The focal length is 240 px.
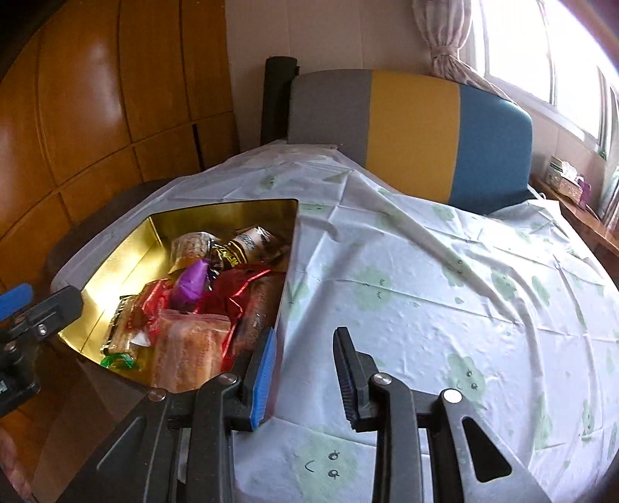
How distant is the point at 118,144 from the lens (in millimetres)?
641

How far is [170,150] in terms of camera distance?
2.994ft

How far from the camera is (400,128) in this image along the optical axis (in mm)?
764

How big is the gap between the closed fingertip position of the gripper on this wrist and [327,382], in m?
0.080

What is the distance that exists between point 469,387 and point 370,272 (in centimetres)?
17.6

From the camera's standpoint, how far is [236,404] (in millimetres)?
69

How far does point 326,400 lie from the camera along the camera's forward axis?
0.170m

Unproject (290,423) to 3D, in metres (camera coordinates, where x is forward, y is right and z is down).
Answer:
(0.157, -0.010, 0.118)

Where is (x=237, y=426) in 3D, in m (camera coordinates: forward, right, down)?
(0.064, -0.022, 0.051)

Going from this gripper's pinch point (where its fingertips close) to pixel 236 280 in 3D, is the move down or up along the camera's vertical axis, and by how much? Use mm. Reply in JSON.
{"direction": "up", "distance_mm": 27}

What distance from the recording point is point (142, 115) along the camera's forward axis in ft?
2.246

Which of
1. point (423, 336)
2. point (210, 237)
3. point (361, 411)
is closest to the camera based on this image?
point (361, 411)

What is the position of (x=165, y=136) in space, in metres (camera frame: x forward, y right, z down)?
(0.852, -0.654, -0.635)

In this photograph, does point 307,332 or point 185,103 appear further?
point 185,103

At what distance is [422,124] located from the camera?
0.716 meters

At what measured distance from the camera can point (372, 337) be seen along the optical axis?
0.703ft

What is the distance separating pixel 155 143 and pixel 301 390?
1.151 meters

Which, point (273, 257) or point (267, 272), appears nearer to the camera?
point (267, 272)

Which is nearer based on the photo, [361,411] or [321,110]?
[361,411]

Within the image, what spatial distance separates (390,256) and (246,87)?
143.4 centimetres

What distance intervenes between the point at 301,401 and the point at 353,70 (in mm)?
1144

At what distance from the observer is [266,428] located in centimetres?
15.4

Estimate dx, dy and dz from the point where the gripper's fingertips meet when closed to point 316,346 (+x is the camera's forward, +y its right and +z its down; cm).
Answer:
(8.2, 1.0, 3.3)

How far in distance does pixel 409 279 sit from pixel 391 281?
0.025 m

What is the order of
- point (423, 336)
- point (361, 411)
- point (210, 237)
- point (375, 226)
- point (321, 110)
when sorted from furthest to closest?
point (321, 110) → point (375, 226) → point (210, 237) → point (423, 336) → point (361, 411)

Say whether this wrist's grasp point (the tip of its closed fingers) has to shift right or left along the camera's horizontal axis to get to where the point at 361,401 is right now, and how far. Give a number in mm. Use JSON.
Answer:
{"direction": "right", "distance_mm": 18}

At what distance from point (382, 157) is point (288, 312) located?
2.812 ft
